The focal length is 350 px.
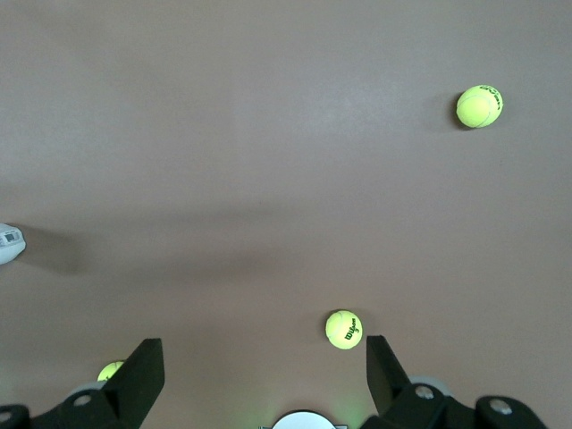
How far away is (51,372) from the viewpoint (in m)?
0.719

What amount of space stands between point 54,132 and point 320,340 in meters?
0.635

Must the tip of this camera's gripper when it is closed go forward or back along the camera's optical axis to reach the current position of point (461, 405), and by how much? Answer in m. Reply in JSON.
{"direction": "back", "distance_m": 0.056}

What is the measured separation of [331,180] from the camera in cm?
62.5

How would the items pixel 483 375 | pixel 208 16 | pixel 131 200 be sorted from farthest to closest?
1. pixel 483 375
2. pixel 131 200
3. pixel 208 16

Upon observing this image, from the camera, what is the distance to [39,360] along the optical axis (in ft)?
2.342

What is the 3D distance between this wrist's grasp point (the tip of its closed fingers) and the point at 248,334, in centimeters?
56.1

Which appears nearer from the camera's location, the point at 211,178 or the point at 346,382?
the point at 211,178

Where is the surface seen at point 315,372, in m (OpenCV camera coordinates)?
(0.055, 0.320, 0.705)

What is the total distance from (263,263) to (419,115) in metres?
0.388

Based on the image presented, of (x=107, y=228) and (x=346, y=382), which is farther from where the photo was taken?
(x=346, y=382)

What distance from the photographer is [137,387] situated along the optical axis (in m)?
0.125

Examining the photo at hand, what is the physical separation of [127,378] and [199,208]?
1.771 ft

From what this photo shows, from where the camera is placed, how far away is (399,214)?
63.5 centimetres

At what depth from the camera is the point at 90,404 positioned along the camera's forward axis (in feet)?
0.333

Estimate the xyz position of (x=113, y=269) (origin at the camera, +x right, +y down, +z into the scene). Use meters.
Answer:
(-0.342, 0.104, 0.671)

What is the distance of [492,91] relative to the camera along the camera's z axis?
0.551 meters

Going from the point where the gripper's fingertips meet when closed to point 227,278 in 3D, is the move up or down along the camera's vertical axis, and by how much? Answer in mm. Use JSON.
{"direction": "down", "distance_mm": 61}

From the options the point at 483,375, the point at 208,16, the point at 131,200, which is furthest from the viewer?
the point at 483,375

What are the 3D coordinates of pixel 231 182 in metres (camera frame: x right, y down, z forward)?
(-0.102, -0.060, 0.631)

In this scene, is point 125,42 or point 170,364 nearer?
point 125,42

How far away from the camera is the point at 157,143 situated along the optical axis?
620 millimetres

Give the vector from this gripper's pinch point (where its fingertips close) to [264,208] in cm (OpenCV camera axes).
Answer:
(-3.4, -7.3, 47.5)

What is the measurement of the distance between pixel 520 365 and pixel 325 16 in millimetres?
761

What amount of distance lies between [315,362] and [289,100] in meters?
0.511

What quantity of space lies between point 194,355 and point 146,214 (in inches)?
11.93

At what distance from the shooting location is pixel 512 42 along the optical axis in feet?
1.879
